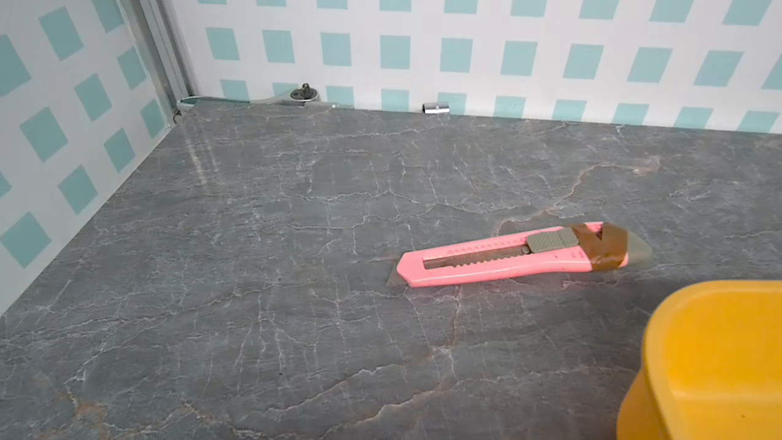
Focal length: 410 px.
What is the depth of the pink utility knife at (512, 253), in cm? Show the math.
Actual size ~ 15.6 cm
Opposite edges: (398, 264), (643, 241)
Size in the image = sqrt((643 - 398)**2 + (264 - 241)**2) = 246 px
Distance = focal length * actual size / size in the image = 410 * 15.6 / 246 = 26.0 cm
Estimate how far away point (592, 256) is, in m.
0.253
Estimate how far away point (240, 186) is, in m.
0.327
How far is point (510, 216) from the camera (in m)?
0.299
